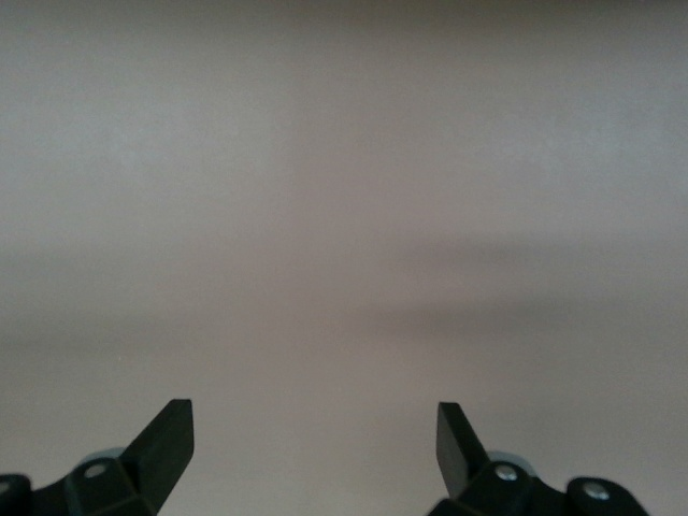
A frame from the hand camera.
### I need the actual distance from the point at x=332, y=137 to the point at x=219, y=167, not the on-screen one.
Around 13.4 cm, point to point.

### distance camera the point at x=653, y=386
The camera is 53.8 cm from the point at x=653, y=386.

### Please determine how far apart the point at x=266, y=413 and the point at x=314, y=19 are.
Just about 47.2 cm.

